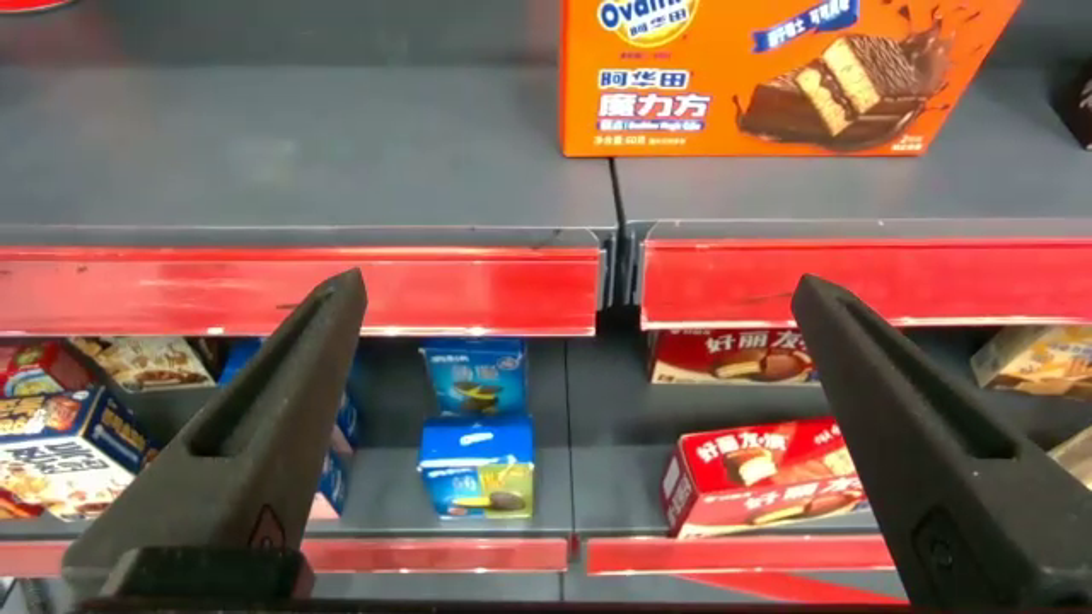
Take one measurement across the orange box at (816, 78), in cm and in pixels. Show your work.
True size ≈ 17.3 cm
Opposite edges: (562, 78), (970, 78)
Apparent size = 970 − 562 = 408 px
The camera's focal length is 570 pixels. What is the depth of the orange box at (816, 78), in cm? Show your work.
Depth = focal length × true size / apparent size = 570 × 17.3 / 408 = 24.2 cm
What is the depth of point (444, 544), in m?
0.543
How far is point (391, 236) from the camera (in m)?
0.238
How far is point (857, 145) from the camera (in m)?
0.262
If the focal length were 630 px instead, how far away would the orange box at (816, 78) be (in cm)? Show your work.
Depth = focal length × true size / apparent size = 630 × 17.3 / 408 = 26.7 cm
